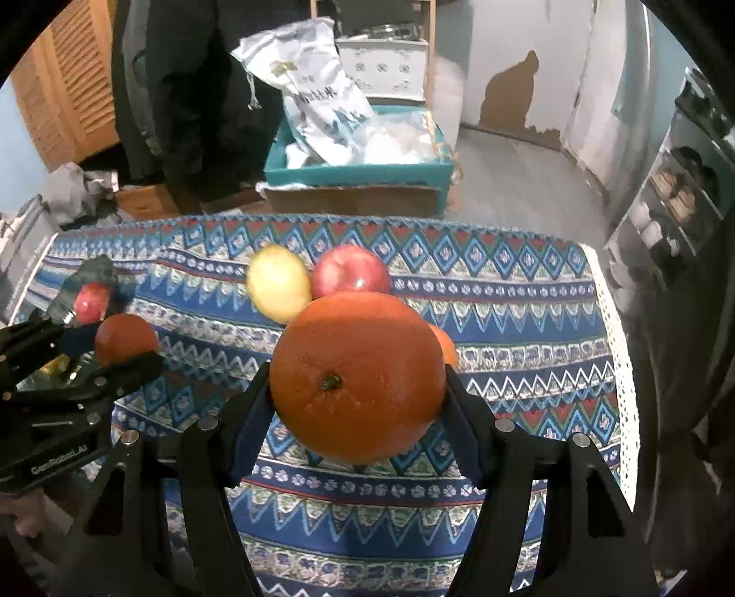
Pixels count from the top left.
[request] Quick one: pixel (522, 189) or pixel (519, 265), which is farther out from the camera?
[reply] pixel (522, 189)
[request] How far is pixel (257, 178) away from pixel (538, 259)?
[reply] approximately 81.8 cm
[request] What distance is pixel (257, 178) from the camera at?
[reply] approximately 81.5 cm
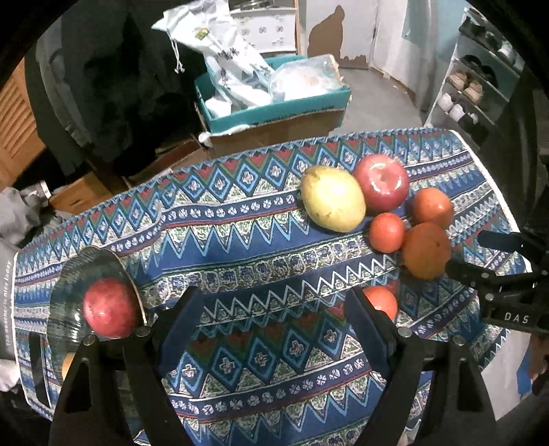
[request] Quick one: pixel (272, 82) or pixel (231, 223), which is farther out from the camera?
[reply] pixel (272, 82)
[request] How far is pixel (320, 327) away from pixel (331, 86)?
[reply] approximately 50.1 cm
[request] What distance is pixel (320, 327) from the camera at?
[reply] approximately 19.3 cm
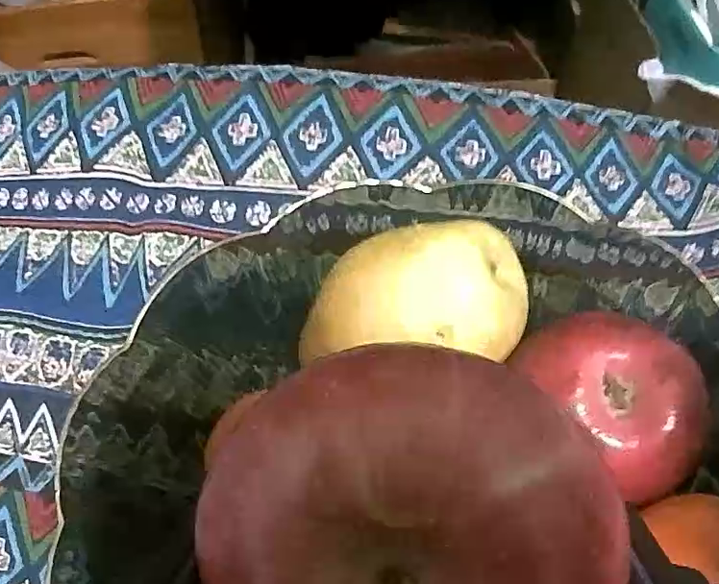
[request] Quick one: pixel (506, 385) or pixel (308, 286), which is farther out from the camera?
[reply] pixel (308, 286)
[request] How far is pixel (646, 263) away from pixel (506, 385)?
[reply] approximately 13.7 cm
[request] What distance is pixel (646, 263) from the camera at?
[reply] approximately 19.2 cm
